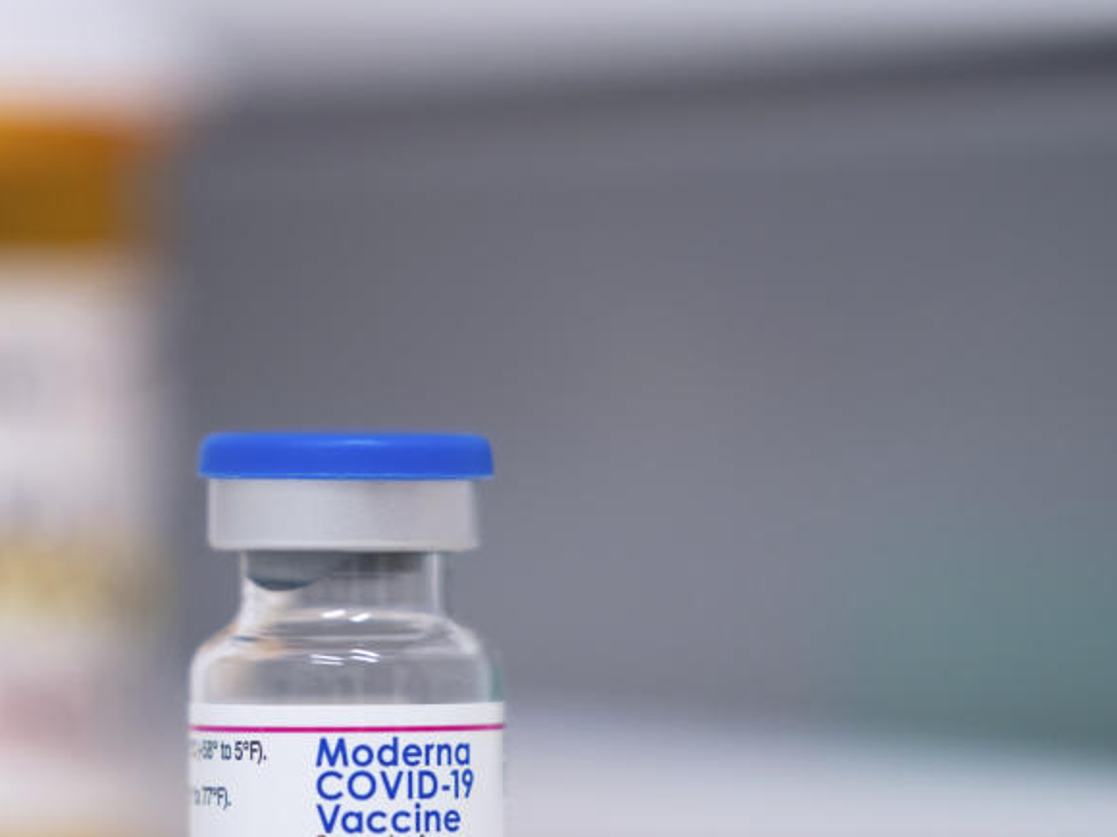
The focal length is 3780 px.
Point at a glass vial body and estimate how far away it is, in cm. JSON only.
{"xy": [326, 670], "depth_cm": 28.5}
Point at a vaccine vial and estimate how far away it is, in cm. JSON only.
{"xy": [345, 757], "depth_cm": 27.7}
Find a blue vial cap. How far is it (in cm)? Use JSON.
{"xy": [343, 456], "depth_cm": 27.7}
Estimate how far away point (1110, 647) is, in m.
0.392
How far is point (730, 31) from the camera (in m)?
0.370
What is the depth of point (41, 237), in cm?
35.5
